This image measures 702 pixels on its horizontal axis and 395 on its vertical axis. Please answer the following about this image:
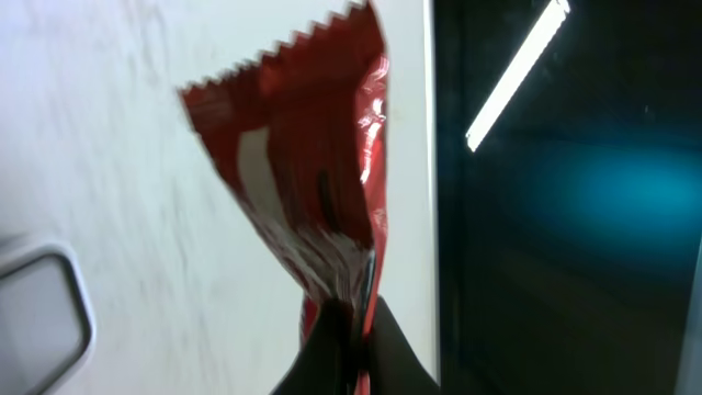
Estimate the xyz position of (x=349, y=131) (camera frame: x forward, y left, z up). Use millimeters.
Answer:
(71, 0, 13)

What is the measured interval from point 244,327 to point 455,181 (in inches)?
9.09

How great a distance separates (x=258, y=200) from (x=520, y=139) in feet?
1.11

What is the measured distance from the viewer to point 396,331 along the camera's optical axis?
0.07 meters

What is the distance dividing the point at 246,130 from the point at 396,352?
0.06 metres

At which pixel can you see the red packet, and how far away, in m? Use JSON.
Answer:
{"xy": [302, 188], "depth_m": 0.079}

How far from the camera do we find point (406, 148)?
30.1 centimetres

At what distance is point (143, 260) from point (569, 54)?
425mm

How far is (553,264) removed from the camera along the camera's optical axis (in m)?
0.40

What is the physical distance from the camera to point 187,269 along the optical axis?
26.5 cm

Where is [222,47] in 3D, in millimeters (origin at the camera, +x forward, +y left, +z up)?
(243, 86, 102)

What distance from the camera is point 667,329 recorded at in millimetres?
480

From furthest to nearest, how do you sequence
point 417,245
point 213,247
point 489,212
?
point 489,212 → point 417,245 → point 213,247

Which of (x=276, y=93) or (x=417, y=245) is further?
(x=417, y=245)

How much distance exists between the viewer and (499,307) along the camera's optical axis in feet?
1.29

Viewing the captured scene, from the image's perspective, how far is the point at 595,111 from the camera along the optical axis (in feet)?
1.23

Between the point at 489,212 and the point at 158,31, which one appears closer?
the point at 158,31

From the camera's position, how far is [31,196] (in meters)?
0.23
